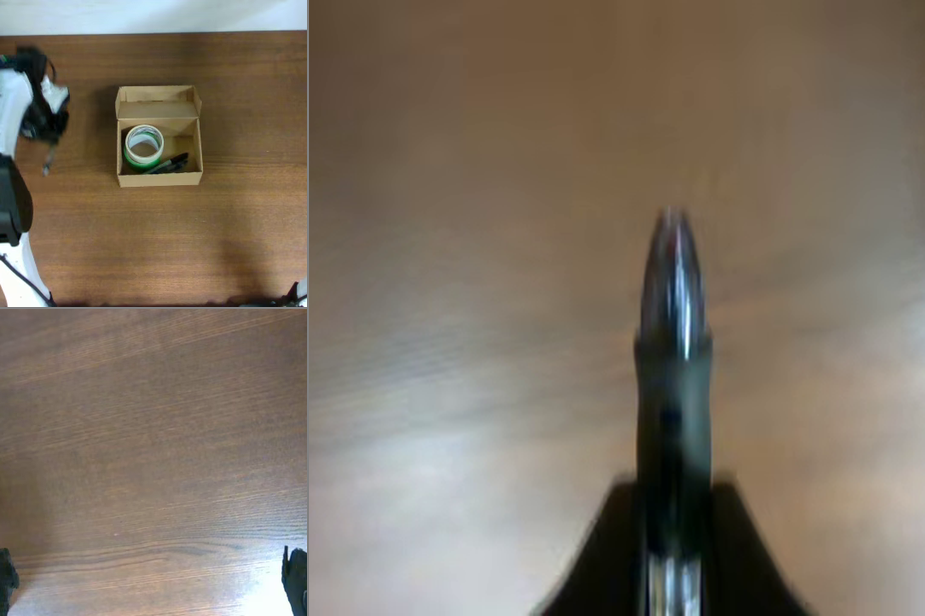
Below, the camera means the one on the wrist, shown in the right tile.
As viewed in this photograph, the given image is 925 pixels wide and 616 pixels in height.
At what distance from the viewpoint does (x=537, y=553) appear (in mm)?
227

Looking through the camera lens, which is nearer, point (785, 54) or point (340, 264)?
point (785, 54)

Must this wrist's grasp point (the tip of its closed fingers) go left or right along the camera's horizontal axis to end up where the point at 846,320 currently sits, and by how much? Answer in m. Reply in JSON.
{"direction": "right", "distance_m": 0.063}

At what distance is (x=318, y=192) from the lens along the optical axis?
0.158 meters

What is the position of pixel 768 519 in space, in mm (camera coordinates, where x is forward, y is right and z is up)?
(215, 60, -84)

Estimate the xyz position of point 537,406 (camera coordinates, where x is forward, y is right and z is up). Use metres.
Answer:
(0.190, -0.026, -0.033)

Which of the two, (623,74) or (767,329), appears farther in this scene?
(767,329)

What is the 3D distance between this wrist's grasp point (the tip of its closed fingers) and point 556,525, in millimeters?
138

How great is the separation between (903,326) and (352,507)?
20.6cm

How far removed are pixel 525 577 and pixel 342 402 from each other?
0.105 metres

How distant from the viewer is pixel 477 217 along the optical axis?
0.522 feet

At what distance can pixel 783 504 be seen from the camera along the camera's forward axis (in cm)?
21.1

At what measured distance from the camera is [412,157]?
5.98 inches

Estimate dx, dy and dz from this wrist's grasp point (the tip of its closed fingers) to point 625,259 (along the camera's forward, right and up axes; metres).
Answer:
(0.068, -0.008, 0.048)

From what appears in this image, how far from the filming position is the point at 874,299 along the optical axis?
0.166 m

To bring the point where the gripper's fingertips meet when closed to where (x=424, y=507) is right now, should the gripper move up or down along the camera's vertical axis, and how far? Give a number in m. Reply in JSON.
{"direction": "down", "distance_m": 0.040}

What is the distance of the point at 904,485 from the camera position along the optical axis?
0.673ft

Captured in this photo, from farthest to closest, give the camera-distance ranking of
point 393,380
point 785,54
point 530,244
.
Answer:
point 393,380
point 530,244
point 785,54

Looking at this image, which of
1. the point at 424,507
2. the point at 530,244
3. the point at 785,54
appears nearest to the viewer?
the point at 785,54

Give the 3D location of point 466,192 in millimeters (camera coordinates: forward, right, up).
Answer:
(156, -40, 31)

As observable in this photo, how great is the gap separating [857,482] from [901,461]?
0.019 m

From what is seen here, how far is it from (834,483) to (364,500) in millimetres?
176

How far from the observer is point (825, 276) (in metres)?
0.163

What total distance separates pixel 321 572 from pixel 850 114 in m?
0.255

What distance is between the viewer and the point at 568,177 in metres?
0.152

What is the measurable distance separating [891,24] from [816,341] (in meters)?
0.093

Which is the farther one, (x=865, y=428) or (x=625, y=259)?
(x=865, y=428)
